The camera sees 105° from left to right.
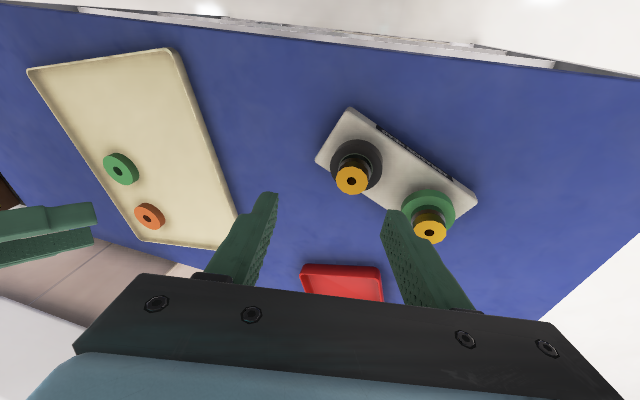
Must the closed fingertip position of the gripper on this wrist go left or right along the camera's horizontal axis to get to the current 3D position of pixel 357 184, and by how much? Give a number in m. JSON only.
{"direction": "right", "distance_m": 0.028}

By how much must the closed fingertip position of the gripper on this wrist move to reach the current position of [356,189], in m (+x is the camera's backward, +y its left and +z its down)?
(-0.078, -0.027, -0.019)

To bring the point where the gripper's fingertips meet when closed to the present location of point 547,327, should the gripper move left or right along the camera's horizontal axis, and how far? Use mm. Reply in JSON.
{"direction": "right", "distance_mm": 54}

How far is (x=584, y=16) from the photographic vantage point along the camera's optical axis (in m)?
0.791

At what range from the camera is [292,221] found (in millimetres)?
376

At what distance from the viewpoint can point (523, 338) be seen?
0.202ft

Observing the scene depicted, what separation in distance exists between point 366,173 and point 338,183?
0.028 metres

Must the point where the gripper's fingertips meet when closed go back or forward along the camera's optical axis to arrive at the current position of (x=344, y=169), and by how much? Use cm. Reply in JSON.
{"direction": "forward", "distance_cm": 7.0}

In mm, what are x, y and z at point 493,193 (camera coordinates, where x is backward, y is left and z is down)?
(-272, -191, -7)

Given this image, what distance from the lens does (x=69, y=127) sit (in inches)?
14.97

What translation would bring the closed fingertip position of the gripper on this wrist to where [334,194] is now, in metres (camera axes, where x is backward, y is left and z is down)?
(-0.176, -0.012, -0.017)

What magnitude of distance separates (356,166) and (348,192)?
0.090ft

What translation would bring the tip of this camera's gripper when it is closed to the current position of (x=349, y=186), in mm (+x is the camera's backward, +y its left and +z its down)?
(-78, -21, -22)

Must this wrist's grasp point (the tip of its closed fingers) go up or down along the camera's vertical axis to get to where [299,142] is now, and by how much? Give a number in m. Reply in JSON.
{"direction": "up", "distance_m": 0.079}

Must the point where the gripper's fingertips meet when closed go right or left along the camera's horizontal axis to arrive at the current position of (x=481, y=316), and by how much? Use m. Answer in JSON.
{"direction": "right", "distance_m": 0.036}

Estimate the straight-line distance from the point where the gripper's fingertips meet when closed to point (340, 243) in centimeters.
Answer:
23.2

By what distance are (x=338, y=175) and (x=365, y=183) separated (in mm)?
26

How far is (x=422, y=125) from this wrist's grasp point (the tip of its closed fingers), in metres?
0.165

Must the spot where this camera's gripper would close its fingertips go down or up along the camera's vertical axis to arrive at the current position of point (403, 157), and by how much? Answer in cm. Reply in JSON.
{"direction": "up", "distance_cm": 5.3}

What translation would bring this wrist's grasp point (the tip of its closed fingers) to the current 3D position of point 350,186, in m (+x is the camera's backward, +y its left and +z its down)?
(-0.078, -0.022, -0.022)
